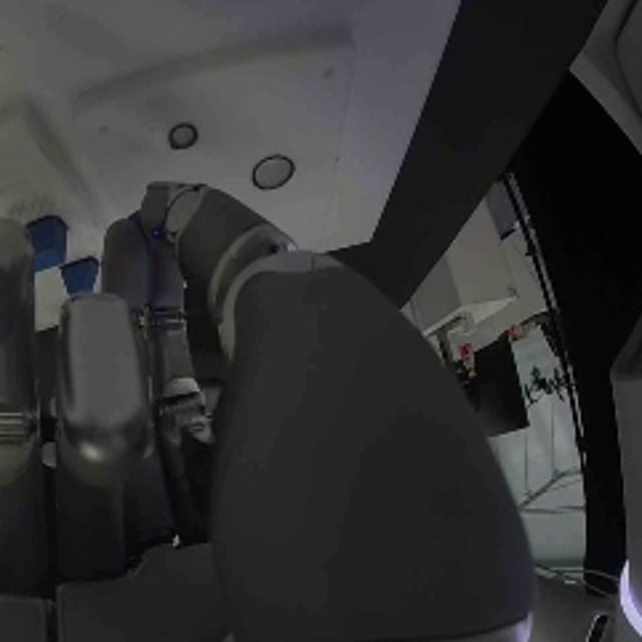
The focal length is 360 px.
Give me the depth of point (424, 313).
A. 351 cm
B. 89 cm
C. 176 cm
C
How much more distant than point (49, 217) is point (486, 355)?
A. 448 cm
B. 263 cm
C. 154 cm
C
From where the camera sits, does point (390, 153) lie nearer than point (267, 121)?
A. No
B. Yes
A
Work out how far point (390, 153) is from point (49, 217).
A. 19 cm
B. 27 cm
A
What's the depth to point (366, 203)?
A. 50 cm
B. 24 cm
B
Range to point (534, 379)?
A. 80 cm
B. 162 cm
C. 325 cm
C
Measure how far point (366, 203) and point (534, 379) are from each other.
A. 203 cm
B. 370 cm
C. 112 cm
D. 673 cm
B
